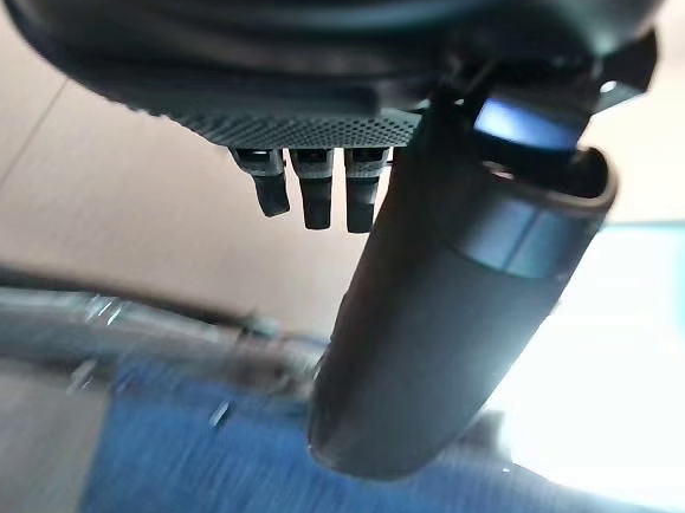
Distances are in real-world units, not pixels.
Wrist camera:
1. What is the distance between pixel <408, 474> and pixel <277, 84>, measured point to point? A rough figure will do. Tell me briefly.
Around 3 inches, point to point.
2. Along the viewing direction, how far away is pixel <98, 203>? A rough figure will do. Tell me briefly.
I'd say 23 inches.
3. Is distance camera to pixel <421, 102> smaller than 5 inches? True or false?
true
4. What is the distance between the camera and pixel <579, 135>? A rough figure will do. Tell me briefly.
I'd say 2 inches.
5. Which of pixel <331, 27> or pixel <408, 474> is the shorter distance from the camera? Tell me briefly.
Pixel <331, 27> is the nearer one.
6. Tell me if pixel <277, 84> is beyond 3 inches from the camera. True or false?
false
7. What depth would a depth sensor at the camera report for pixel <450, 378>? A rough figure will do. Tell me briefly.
Depth: 2 inches.
